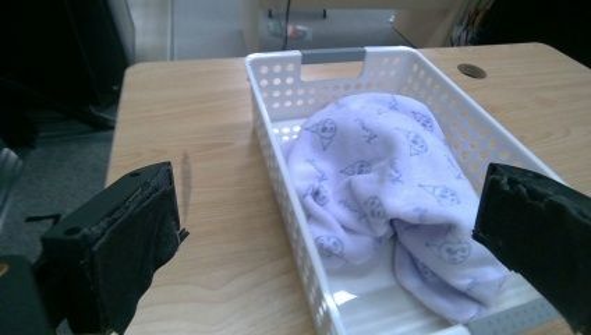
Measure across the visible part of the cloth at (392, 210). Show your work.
Actual size ≈ 19.4 cm
Edges: (346, 96), (432, 309)
Size in pixels = sqrt((432 - 346)^2 + (309 - 96)^2) = 230 px
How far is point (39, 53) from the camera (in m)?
1.044
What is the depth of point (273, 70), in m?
0.330
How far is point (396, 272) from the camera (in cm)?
24.9
